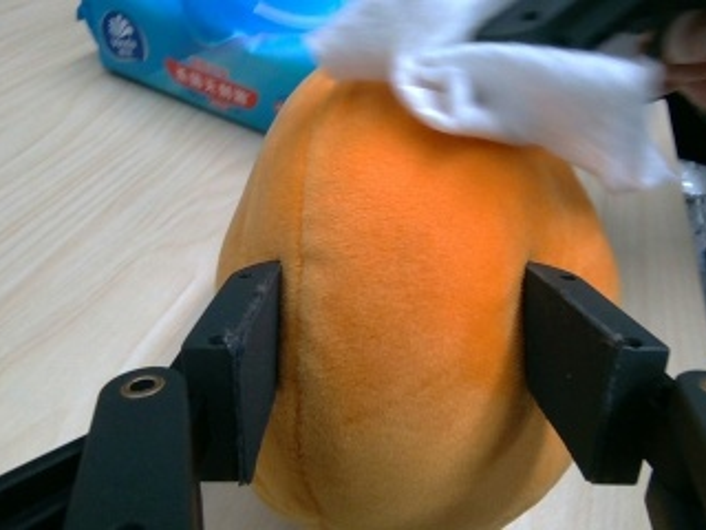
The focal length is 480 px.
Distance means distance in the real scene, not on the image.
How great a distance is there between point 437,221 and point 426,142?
0.016 metres

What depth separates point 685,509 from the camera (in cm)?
6.3

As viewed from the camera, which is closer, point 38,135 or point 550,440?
point 550,440

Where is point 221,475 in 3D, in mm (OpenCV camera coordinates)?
(-20, 31, 71)

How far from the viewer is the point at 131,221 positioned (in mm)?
225

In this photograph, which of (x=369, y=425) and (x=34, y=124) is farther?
(x=34, y=124)

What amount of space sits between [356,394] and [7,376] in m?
0.153

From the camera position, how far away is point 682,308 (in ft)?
0.765

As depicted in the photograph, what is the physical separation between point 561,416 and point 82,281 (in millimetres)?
191

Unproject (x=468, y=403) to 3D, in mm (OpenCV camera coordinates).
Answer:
(20, 24, 83)

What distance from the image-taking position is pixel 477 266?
0.277ft

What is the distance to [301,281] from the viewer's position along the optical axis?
85 mm

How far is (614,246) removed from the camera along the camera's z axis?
0.843 feet

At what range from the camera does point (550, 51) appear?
0.091 meters

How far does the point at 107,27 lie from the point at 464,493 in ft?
1.011

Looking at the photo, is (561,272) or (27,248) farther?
(27,248)

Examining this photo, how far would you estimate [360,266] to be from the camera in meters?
0.083

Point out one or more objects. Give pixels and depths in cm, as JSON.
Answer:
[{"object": "orange plush toy", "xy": [409, 332], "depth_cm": 8.7}]
